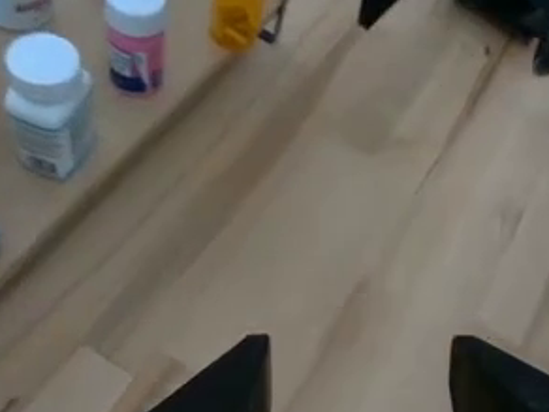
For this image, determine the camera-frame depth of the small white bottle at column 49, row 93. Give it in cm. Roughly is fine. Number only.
34

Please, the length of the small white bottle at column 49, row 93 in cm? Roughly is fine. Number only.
9

